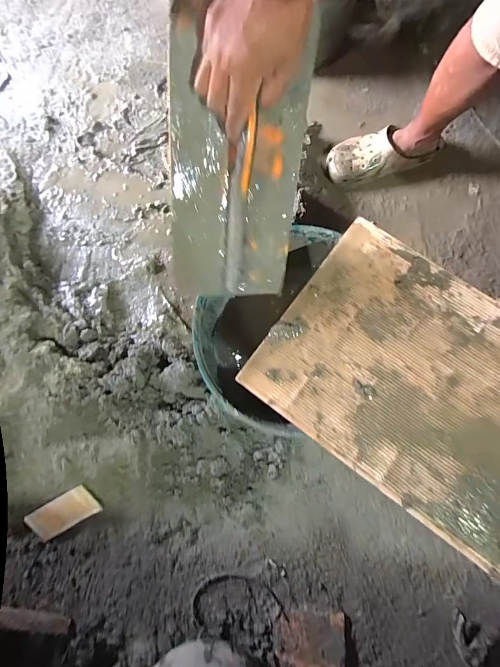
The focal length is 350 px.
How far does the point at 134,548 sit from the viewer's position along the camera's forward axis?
788 mm

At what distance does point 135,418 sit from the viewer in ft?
2.46

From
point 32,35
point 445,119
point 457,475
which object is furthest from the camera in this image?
point 32,35

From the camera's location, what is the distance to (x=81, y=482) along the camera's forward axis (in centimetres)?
75.4

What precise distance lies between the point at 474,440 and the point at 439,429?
4.2 centimetres

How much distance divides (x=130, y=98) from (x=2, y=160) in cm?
38.2

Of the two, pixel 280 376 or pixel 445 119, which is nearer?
pixel 280 376

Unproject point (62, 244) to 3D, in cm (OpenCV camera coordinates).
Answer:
(-47.9, -22.7, 90.4)

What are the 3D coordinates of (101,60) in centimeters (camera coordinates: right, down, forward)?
(-42.3, -77.9, 100.9)

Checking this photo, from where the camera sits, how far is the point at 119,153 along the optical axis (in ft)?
3.11

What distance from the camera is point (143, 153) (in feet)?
3.09

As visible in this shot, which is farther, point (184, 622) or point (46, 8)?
point (46, 8)

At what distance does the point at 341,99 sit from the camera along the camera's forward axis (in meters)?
0.94

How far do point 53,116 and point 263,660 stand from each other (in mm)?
1423

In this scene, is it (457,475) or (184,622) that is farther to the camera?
(184,622)

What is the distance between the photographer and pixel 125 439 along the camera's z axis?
740 mm

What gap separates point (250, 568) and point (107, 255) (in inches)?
31.67

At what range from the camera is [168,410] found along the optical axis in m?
0.76

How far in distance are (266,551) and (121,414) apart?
1.426ft

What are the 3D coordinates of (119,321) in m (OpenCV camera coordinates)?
(-0.318, -0.029, 0.860)

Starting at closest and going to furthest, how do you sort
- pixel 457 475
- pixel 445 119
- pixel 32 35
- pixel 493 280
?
pixel 457 475 < pixel 445 119 < pixel 493 280 < pixel 32 35

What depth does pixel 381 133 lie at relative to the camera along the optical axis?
85.6 centimetres

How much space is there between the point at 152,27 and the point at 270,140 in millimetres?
930
